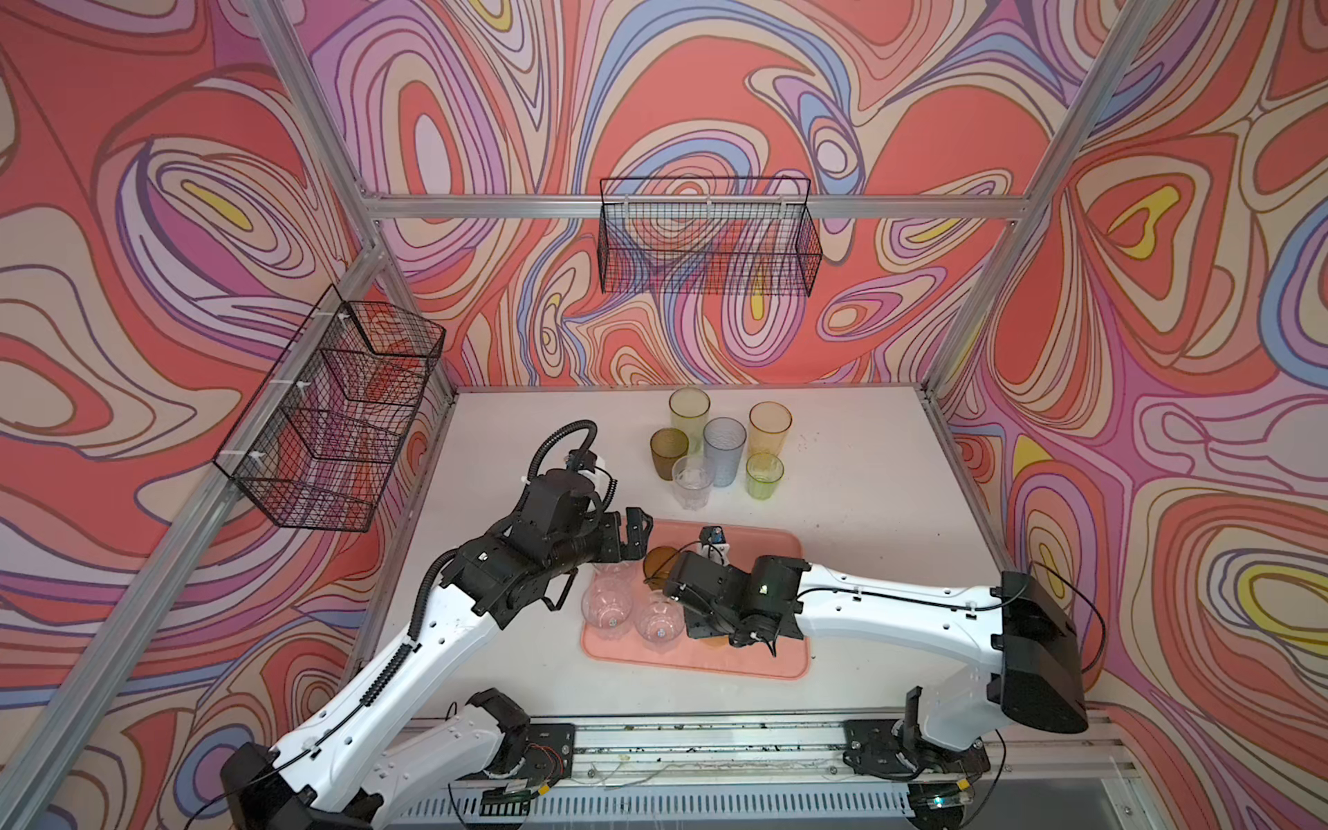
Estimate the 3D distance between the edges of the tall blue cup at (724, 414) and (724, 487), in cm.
15.2
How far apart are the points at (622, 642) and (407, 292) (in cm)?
81.1
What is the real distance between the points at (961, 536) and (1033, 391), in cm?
30.1
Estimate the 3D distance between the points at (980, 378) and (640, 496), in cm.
77.3
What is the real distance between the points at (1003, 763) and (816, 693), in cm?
25.5
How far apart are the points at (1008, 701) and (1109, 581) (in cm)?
48.7
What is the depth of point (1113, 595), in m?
0.762
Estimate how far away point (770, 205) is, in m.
0.894
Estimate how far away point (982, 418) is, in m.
1.090
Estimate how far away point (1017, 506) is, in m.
0.981
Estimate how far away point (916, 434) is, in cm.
116.0
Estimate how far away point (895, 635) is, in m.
0.482
